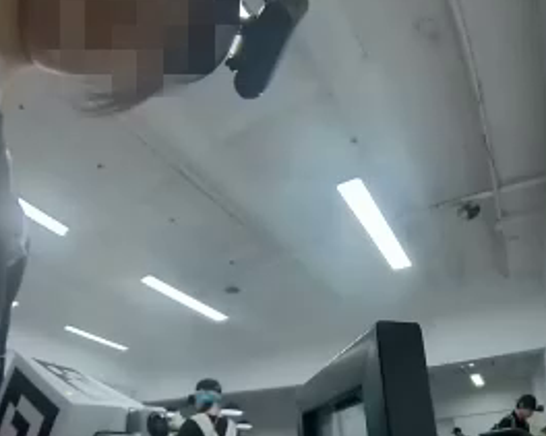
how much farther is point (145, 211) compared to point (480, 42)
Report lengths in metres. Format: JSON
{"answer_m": 2.25}

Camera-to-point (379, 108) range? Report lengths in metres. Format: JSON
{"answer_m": 2.34}

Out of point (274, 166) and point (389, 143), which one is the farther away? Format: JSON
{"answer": "point (274, 166)"}

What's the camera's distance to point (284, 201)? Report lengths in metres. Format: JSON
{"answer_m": 3.31}

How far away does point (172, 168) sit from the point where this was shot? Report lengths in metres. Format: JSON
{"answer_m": 3.31}

